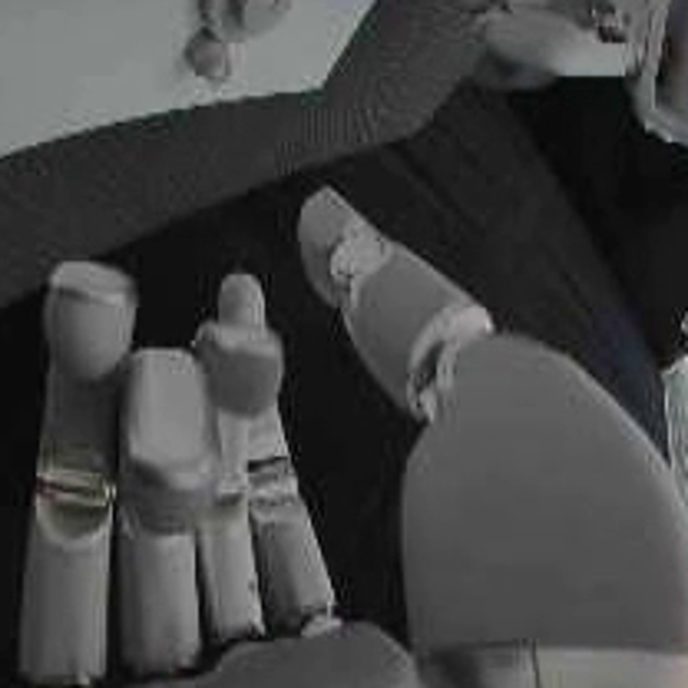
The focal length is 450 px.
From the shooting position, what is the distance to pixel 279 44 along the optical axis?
279mm

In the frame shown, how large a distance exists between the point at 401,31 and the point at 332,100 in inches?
3.58

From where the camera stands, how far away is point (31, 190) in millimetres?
200

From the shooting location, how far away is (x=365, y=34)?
363 mm

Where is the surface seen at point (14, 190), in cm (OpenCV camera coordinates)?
(-16.9, -6.6, 18.9)

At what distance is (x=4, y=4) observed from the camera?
11.5cm

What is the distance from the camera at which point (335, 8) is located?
0.291 m

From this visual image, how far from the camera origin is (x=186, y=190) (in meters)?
0.347

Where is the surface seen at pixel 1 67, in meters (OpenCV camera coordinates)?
(-0.134, -0.089, 0.133)

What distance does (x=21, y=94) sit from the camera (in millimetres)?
150

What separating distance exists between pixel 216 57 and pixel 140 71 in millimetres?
40

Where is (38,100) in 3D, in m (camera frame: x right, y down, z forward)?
(-0.135, -0.088, 0.161)

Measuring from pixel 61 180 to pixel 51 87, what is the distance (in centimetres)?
6.3

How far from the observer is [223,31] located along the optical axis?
203 millimetres

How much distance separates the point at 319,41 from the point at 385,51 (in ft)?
0.447

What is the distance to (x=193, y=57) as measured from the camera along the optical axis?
0.212m
